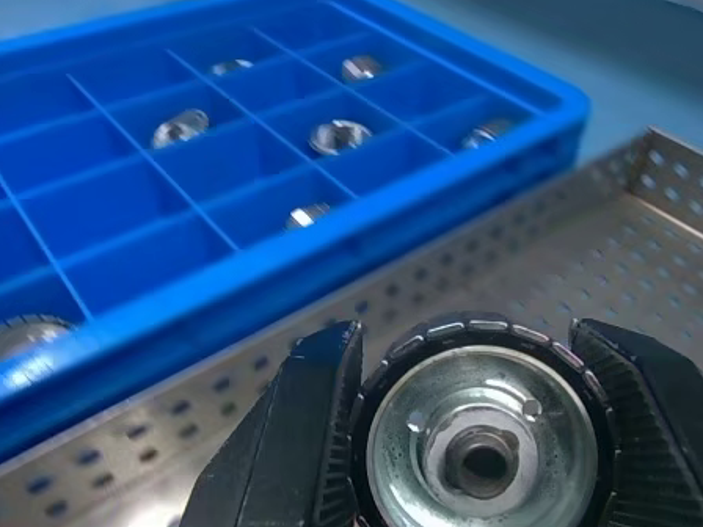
From the look of it, the spot at pixel (68,105) is 0.392 m from the camera.
From the look of it, the spot at pixel (87,105) is 0.382 m from the camera.
From the look of it, the metal roller at (480,450) is 0.080 m from the camera.
From the look of it, the spot at pixel (537,105) is 0.345 m from the camera.
From the look of it, the spot at pixel (480,275) is 0.306 m from the camera.
From the look of it, the spot at pixel (382,455) is 0.082 m from the camera.
